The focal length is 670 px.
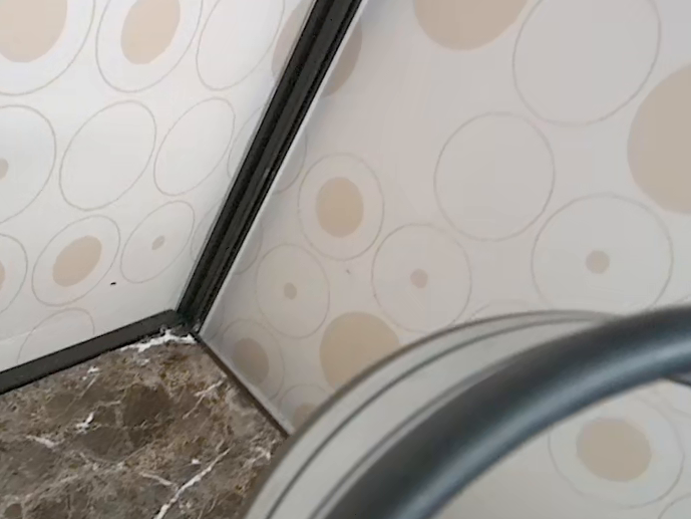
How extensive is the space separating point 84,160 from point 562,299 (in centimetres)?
43.0

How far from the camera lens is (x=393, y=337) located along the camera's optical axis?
73.3cm

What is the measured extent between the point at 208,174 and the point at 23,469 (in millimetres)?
342

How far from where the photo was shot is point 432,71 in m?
0.671

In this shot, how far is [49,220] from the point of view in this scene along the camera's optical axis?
0.564 meters

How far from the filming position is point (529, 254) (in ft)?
2.145

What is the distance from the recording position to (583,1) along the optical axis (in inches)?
23.85

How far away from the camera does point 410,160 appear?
0.694 metres

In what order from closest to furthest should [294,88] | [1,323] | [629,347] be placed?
[629,347]
[1,323]
[294,88]

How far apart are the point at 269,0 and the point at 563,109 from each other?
0.261 metres

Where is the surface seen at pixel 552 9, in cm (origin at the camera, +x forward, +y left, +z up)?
(61.7, -15.2, 17.8)

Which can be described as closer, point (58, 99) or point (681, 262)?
point (58, 99)

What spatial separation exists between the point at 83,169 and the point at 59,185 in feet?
0.084

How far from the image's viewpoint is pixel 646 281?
2.014 feet

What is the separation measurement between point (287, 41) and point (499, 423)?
0.658 m

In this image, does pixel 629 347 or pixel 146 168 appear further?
pixel 146 168

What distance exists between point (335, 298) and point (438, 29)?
263mm

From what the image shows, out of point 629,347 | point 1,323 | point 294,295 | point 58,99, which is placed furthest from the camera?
point 294,295

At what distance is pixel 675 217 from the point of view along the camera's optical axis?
1.962ft

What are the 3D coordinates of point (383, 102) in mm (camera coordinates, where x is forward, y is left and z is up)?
(699, -27, 135)

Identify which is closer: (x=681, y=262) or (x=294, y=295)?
(x=681, y=262)

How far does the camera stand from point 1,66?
0.440m

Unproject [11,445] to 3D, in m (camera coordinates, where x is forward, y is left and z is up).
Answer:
(0.540, 0.297, -0.153)
